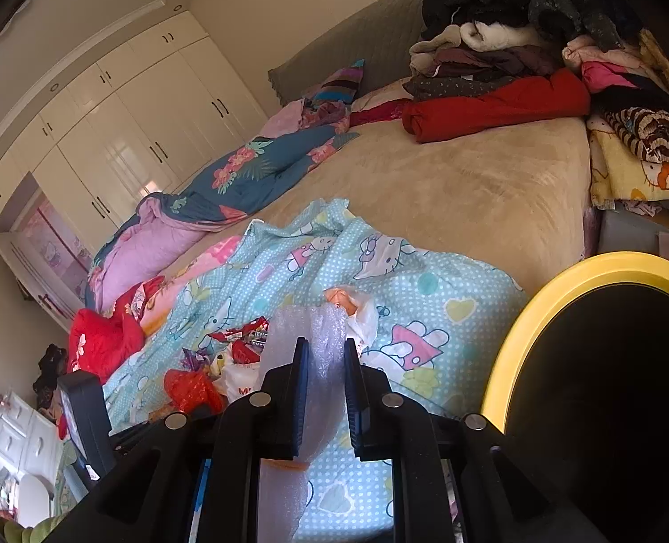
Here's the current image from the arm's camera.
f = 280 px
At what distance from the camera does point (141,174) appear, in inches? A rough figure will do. Around 82 inches.
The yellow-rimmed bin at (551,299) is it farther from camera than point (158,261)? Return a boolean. False
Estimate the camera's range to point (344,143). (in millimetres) Depth: 981 millimetres.
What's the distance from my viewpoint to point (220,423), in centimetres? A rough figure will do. 6 centimetres, roughly.
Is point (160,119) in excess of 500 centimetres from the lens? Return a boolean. False
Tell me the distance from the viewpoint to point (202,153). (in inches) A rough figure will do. The camera is 94 inches from point (202,153).
